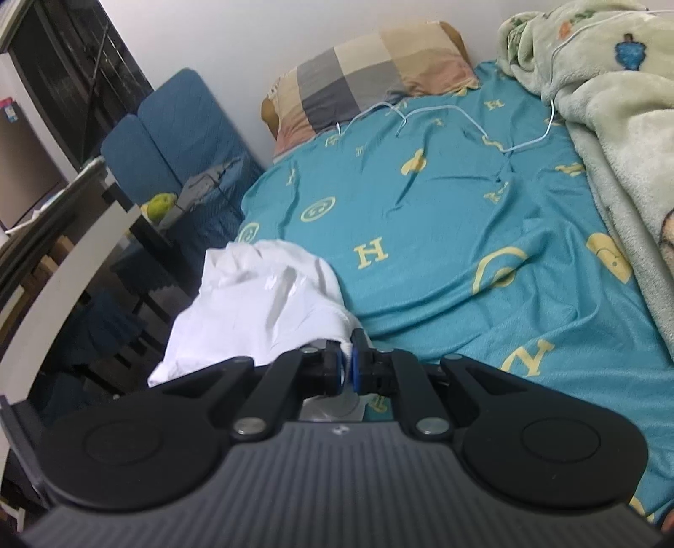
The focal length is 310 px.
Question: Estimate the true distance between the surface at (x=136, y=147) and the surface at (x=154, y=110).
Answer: 8.0 in

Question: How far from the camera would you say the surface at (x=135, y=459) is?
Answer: 1.5 in

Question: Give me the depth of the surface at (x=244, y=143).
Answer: 52.5 in

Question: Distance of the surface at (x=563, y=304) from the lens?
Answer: 9.4 in

